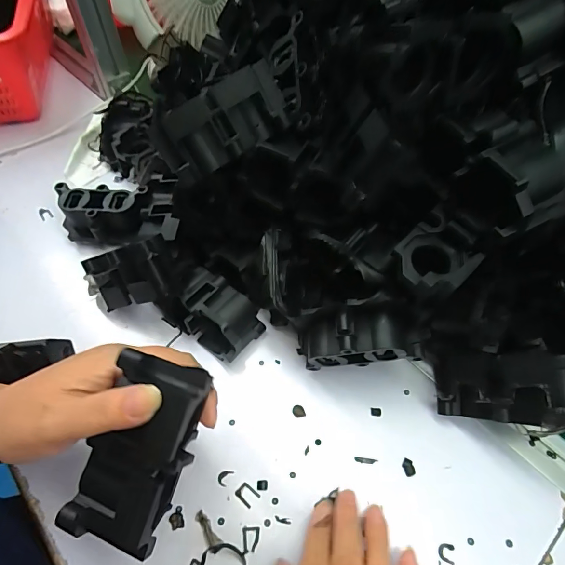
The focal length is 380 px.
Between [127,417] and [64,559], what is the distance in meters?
0.15

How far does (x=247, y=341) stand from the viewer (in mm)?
348

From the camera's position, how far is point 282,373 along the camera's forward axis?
33.5 cm

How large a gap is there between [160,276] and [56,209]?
238mm

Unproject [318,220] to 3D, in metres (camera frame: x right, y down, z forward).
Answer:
(0.030, -0.050, 0.315)

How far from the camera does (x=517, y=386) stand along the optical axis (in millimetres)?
257

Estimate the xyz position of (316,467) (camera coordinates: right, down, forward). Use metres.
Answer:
(0.027, 0.145, 0.286)

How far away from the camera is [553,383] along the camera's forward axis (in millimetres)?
246

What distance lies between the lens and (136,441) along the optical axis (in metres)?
0.19

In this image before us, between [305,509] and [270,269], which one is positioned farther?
[270,269]

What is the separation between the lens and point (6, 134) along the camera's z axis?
56.5 cm

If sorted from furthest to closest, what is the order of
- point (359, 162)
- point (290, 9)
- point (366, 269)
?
1. point (290, 9)
2. point (366, 269)
3. point (359, 162)

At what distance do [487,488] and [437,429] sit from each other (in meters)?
0.05

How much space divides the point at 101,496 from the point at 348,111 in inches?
11.61

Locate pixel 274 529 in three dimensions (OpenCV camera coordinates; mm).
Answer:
(-6, 178, 261)

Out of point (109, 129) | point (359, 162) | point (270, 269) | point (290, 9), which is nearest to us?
point (359, 162)

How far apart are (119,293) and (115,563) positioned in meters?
0.21

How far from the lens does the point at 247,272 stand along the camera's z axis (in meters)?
0.36

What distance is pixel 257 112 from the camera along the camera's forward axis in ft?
0.97

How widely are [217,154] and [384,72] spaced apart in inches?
5.31

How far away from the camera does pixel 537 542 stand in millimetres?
253

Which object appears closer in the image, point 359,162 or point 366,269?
point 359,162
